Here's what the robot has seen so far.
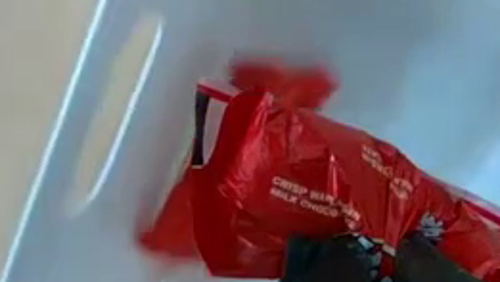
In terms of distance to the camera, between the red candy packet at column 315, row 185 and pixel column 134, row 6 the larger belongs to pixel column 134, row 6.
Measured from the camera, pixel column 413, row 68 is 0.200 m away.
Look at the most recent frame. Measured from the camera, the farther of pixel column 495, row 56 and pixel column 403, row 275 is pixel column 495, row 56.
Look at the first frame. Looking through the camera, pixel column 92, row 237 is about 0.193 m away.
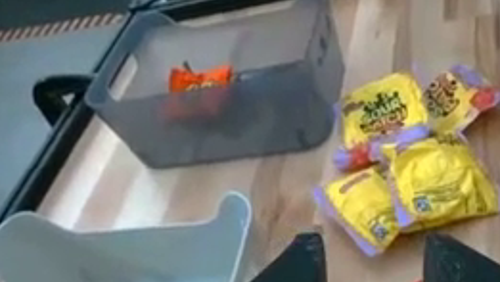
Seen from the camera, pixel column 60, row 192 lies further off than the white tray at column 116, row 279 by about 0.126 m.
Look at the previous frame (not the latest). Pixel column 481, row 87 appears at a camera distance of 0.196 m.
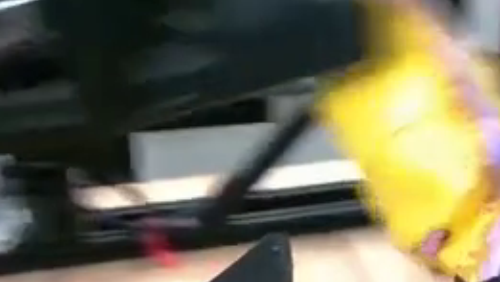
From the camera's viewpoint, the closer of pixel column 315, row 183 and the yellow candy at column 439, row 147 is the yellow candy at column 439, row 147.
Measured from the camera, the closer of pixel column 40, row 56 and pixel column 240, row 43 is pixel column 240, row 43.
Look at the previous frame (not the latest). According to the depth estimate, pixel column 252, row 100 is 0.470 m from the camera.
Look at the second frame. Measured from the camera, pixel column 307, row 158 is 0.490 m away.
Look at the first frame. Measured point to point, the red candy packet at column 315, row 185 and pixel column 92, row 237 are 0.108 m apart.
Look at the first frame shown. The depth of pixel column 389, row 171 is 0.109 m.
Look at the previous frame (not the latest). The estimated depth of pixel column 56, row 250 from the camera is 0.449 m.
